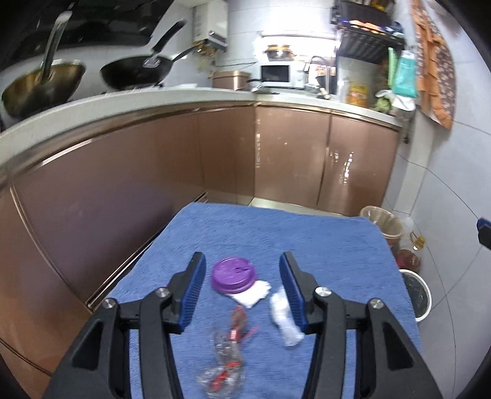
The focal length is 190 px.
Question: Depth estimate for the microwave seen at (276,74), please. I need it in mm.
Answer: 1291mm

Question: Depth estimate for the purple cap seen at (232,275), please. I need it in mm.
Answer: 312mm

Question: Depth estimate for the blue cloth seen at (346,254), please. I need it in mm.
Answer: 372mm

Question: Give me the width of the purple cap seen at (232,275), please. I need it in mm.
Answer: 78mm

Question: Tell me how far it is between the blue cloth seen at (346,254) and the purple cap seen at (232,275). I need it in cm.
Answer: 26.1cm

